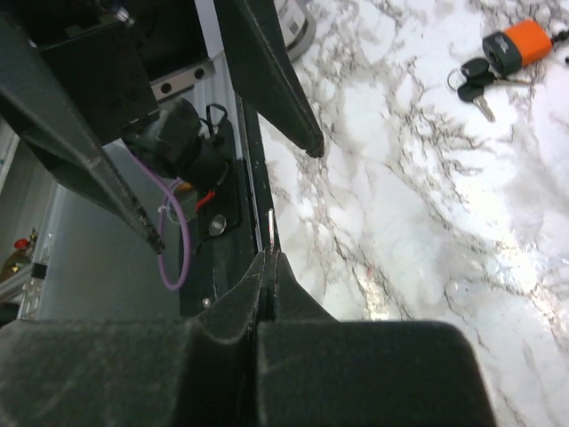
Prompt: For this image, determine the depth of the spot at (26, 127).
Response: 14.2 cm

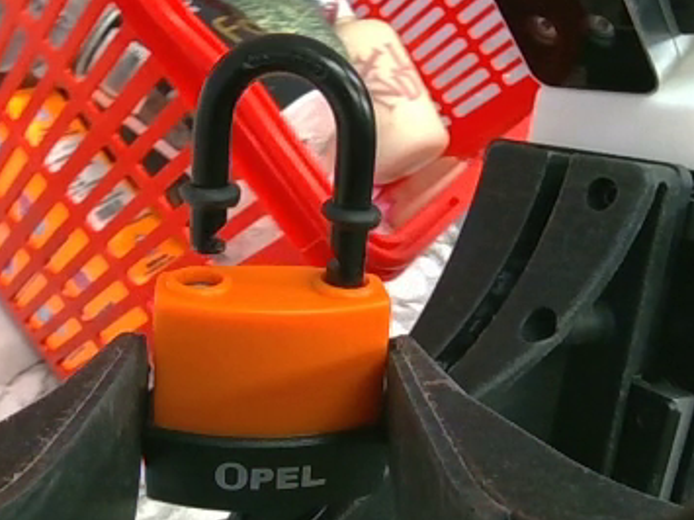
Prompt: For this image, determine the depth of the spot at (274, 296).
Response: 13.1 cm

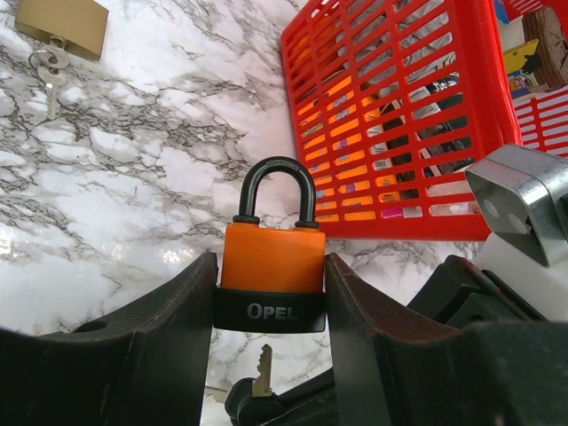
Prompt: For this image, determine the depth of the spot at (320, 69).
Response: 36.9 cm

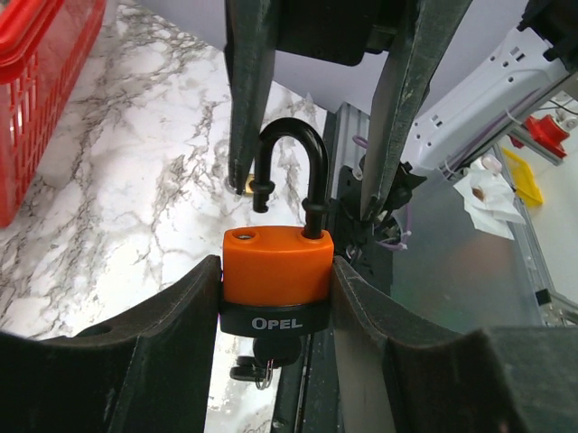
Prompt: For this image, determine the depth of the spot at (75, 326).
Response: 33.3 cm

